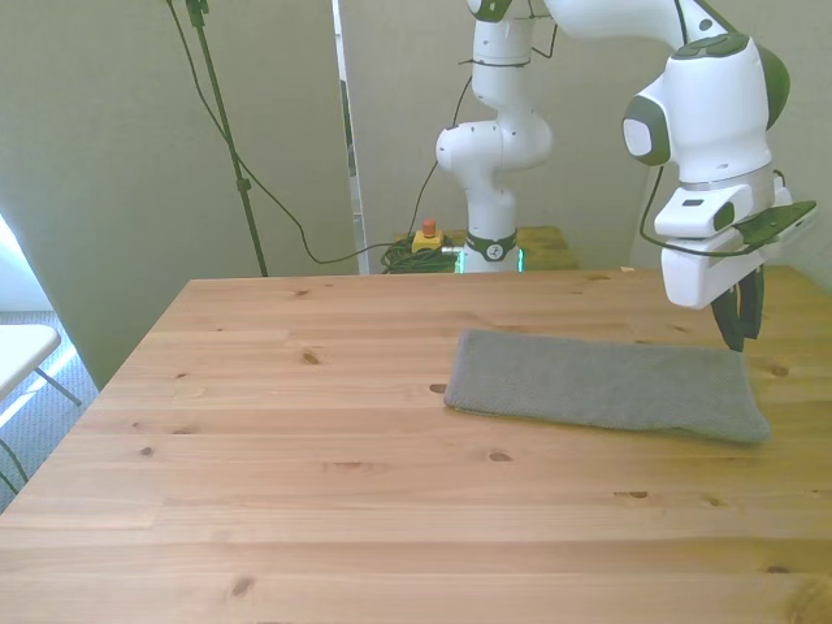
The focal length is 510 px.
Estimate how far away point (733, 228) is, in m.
0.540
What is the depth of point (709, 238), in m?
0.527
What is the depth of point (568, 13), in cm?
68.8
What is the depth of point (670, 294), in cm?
57.1
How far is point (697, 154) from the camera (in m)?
0.534
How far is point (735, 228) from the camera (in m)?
0.554
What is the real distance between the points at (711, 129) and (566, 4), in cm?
30.0
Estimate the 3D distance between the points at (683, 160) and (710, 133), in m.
0.047
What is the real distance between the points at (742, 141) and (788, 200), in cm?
14.6
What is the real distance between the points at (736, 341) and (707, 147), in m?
0.246
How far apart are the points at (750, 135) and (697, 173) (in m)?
0.056
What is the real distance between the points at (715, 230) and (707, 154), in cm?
8.0
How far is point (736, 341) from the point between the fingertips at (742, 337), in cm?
1.9
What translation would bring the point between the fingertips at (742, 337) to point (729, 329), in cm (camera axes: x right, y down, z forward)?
-2.5, -1.0, -1.5
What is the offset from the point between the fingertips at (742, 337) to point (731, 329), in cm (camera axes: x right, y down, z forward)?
-2.5, -1.0, -1.6
